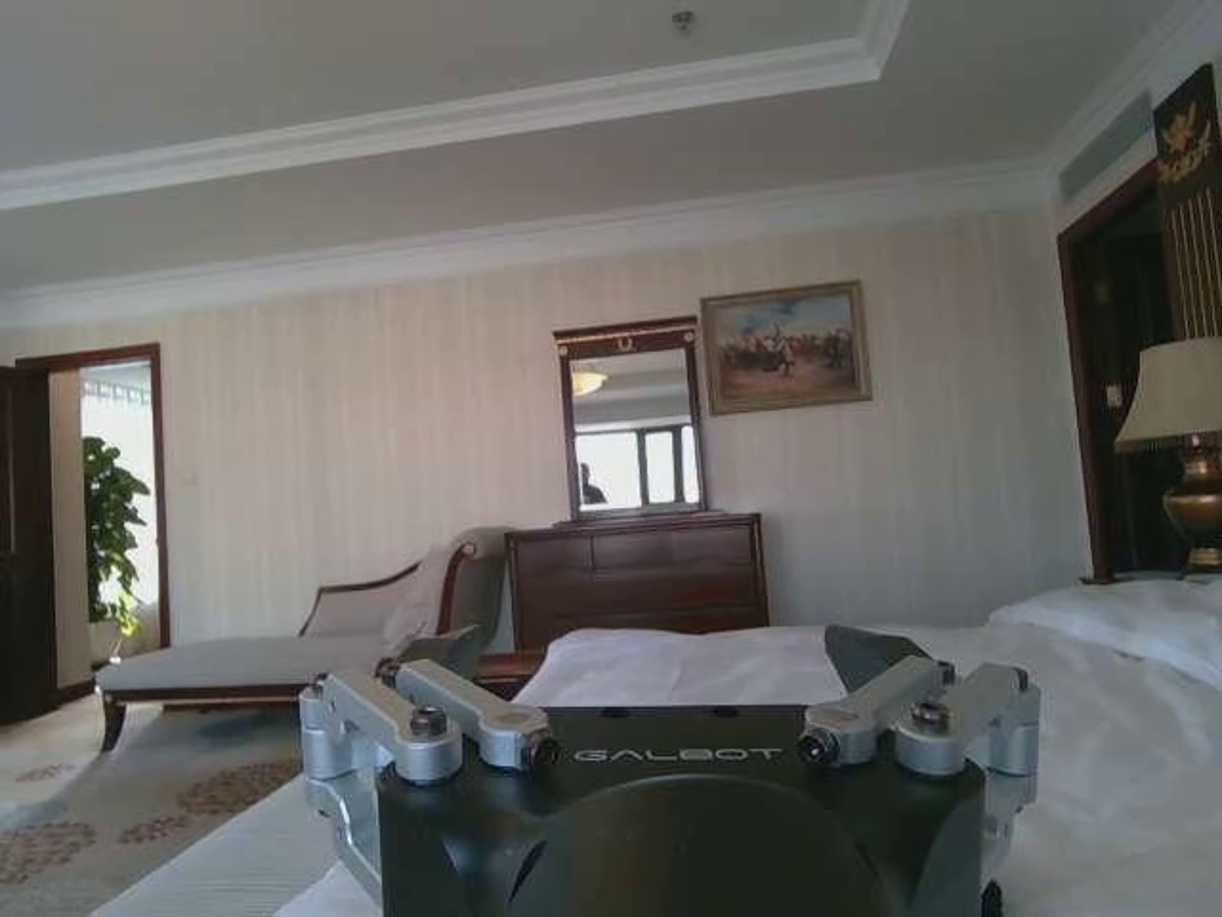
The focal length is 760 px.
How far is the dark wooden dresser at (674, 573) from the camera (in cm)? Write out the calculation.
Real size ≈ 112.9 cm
Edge pixels: (512, 590), (763, 565)
Size in pixels = √((763 - 512)² + (590 - 565)²) = 252 px
Distance = focal length × real size / size in pixels = 760 × 112.9 / 252 = 340.5 cm
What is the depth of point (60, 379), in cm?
450.3
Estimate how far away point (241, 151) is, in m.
3.133
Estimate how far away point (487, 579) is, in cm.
351.9
